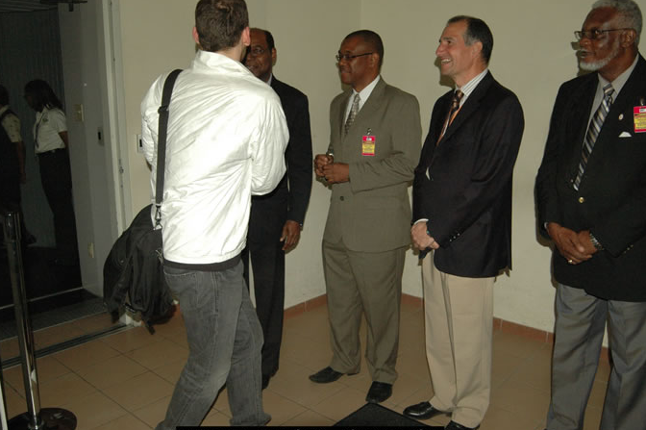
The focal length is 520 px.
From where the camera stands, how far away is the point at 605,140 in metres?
2.10

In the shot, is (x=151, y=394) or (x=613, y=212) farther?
(x=151, y=394)

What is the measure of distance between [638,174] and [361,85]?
138 centimetres

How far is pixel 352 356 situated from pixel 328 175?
107cm

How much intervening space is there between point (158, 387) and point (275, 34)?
2353 millimetres

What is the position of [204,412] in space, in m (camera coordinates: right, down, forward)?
(-0.45, 0.75, 2.00)

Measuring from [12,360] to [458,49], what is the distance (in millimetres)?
3161

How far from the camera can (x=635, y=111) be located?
2.01 m

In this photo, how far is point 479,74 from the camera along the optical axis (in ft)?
7.59

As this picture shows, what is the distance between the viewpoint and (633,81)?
80.6 inches

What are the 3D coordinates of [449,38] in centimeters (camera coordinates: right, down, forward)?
(56, -78, 231)

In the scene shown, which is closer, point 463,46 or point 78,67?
point 463,46

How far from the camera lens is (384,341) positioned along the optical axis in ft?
9.28

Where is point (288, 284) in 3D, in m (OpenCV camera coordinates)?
(-0.26, 0.52, 3.96)

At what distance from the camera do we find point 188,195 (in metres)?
1.74

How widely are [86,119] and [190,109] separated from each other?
252 cm

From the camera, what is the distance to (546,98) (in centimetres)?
329

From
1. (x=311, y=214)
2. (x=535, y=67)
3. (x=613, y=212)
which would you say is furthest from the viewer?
(x=311, y=214)

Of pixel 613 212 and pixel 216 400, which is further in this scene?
pixel 216 400

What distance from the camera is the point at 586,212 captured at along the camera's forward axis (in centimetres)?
216

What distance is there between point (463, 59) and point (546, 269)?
178 centimetres

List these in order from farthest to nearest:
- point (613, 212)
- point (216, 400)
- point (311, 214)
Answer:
point (311, 214)
point (216, 400)
point (613, 212)

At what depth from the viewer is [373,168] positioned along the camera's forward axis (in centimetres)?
263
